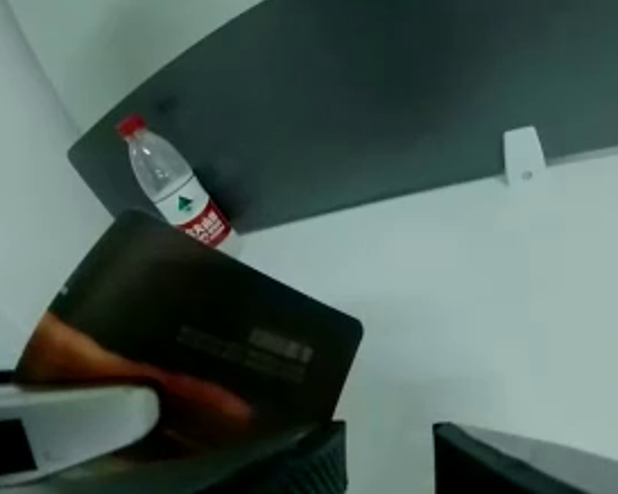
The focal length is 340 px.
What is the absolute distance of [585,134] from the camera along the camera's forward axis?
25.5 cm

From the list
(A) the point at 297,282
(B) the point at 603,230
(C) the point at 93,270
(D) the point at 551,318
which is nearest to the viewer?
(C) the point at 93,270

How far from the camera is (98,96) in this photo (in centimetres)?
67.4

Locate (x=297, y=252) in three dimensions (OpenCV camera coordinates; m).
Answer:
(-0.014, 0.007, 0.419)

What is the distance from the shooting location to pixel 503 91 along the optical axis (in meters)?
0.27

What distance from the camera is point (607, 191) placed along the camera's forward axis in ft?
0.77

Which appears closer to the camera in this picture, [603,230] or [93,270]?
[93,270]

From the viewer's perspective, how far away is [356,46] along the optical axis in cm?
29.3

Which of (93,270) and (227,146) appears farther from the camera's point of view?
(227,146)

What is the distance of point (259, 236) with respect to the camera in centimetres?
50.6

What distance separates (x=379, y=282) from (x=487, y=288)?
0.10m

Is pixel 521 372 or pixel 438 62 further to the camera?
pixel 438 62

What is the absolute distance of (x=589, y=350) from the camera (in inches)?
6.21

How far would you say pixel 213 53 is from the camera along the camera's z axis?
0.35 meters

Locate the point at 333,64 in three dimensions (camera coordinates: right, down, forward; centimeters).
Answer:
(1.9, -17.8, 31.3)

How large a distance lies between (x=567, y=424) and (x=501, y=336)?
74 millimetres

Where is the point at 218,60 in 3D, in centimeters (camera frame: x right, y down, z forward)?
(-10.3, -19.9, 35.0)

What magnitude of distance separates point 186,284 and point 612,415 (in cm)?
22.9

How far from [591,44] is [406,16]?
0.17 m

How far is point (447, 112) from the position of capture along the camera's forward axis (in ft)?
0.99

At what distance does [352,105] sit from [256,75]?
10.6 cm

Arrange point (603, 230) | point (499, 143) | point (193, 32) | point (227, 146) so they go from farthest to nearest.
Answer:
1. point (193, 32)
2. point (227, 146)
3. point (499, 143)
4. point (603, 230)

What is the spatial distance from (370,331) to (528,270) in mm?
137
